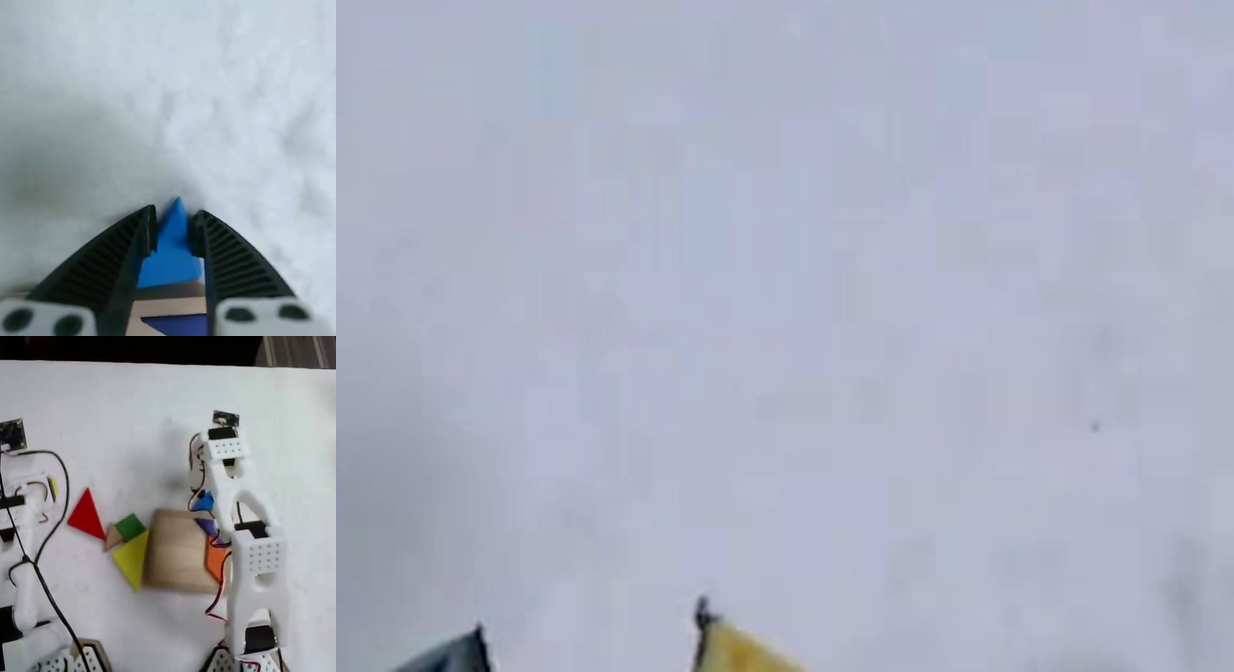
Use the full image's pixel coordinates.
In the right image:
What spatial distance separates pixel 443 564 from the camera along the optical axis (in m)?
0.16

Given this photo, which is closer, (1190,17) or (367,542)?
(367,542)

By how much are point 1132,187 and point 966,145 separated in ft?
0.07

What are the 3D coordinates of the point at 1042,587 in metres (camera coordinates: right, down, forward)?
(0.030, 0.030, 0.175)

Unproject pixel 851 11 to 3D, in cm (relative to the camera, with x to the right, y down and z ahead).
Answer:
(0.8, -4.2, 19.3)

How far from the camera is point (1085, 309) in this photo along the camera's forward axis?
18.6 cm

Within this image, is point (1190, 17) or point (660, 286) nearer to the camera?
point (660, 286)

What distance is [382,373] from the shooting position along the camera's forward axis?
0.556 ft

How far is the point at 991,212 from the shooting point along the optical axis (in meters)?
0.19

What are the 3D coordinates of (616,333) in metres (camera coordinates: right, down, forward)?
(-0.020, 0.000, 0.176)

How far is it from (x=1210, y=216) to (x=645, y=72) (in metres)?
0.07

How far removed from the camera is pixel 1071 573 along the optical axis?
17.6cm

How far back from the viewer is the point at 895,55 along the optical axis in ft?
0.63

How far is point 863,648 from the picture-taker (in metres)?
0.17

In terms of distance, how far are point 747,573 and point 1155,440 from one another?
5.2 centimetres

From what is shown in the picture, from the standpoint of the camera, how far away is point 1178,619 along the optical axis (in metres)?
0.18

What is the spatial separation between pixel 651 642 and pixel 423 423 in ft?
0.12

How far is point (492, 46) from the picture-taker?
184 mm

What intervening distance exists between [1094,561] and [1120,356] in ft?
0.08

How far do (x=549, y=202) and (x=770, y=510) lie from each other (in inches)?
1.85
